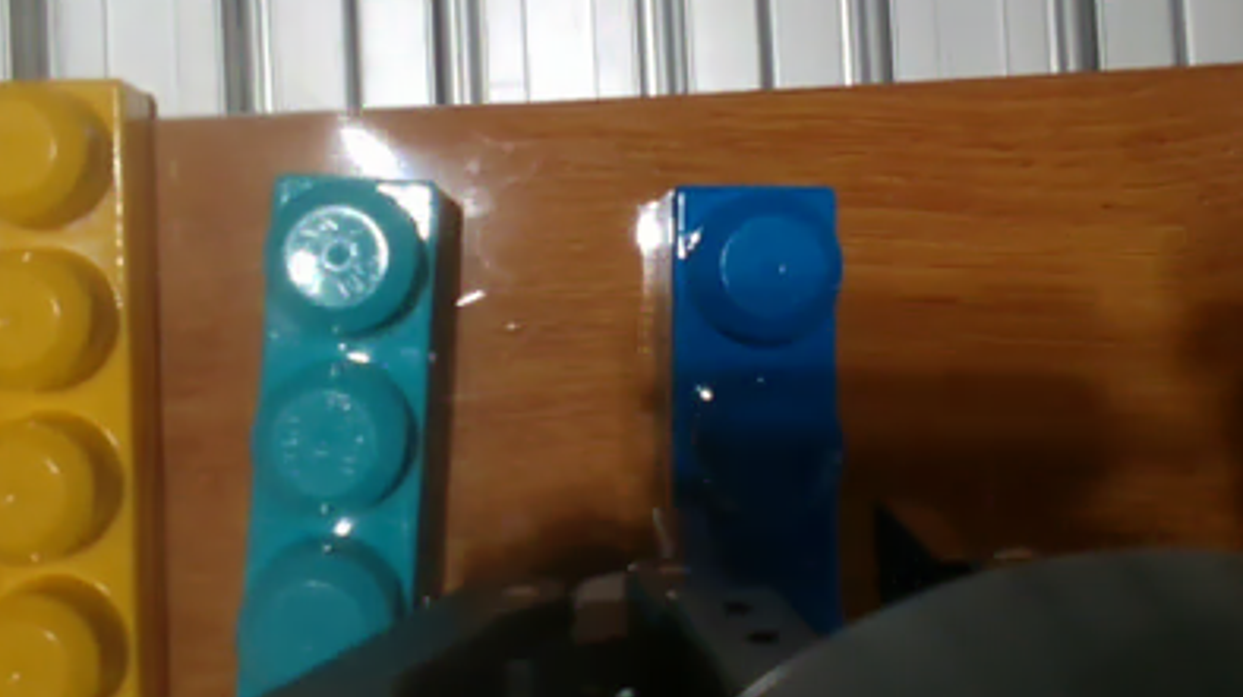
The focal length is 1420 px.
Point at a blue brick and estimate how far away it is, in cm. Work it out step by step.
Location: (758, 373)
Opposite edges: (673, 408), (837, 408)
Span in the image = 837 - 673 = 164 px
True span ≈ 3.0 cm
Depth = focal length * true span / span in the image = 1420 * 3.0 / 164 = 26.0 cm
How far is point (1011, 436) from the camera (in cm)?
30.5
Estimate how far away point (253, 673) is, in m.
0.24
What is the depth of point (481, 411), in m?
0.30
